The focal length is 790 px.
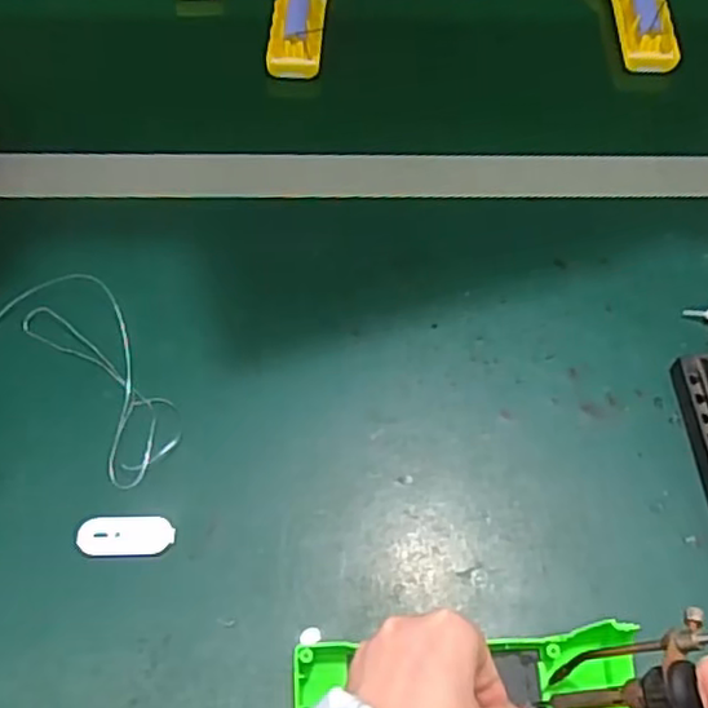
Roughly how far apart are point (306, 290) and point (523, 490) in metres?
0.183

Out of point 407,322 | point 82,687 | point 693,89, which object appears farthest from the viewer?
point 693,89

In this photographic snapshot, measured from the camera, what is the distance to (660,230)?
0.536 m

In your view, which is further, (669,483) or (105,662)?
(669,483)

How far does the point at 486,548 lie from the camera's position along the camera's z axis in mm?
425

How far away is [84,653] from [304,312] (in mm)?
228

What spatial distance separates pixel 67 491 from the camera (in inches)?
17.12

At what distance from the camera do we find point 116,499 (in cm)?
43.5

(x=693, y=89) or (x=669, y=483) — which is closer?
(x=669, y=483)

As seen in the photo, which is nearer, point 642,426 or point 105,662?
point 105,662

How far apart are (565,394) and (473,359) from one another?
0.058m

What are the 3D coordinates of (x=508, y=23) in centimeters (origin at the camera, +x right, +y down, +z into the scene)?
(14.5, -31.1, 73.2)

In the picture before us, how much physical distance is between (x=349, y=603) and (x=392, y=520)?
50 mm

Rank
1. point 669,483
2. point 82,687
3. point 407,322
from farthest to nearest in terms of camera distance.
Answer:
point 407,322, point 669,483, point 82,687

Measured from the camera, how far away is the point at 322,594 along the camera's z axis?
41.2 centimetres

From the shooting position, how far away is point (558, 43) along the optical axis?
0.716m

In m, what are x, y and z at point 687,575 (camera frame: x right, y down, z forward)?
(0.174, 0.115, 0.415)

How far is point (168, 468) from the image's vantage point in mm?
448

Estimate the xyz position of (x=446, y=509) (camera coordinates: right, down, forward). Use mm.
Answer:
(51, 85, 435)

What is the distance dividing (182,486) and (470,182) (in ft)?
0.931

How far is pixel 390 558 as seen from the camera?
422mm

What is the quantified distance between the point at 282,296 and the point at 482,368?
5.31 inches

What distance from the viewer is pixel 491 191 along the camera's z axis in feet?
1.799
